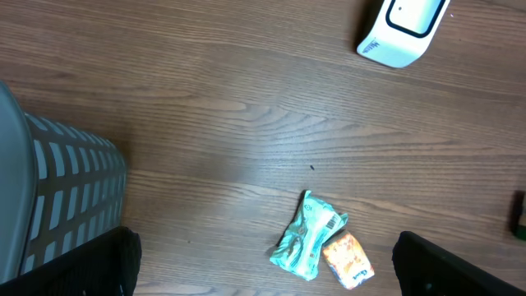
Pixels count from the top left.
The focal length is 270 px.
What's the depth of the teal wrapper at pixel column 308, row 247 in this frame?

approximately 38.8 centimeters

I need to center on the grey basket at pixel column 49, row 197. Shift left or right?

left

The teal wrapper at pixel column 308, row 247 on the left side of the tool? (Y/N)

N

